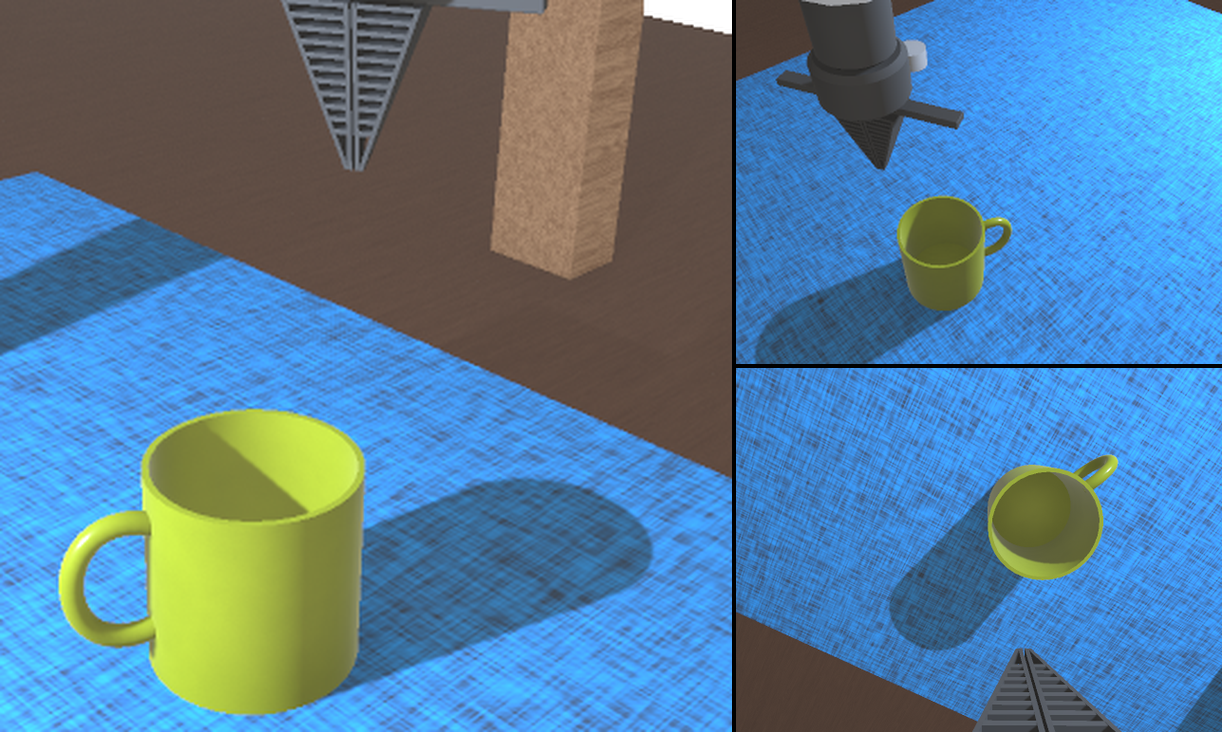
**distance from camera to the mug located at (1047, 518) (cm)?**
33.4

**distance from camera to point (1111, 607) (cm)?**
36.6

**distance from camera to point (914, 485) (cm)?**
33.2

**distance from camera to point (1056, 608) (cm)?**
36.8

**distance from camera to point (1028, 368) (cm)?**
29.8

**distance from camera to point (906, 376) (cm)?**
30.2

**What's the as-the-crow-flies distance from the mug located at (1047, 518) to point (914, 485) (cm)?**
14.5

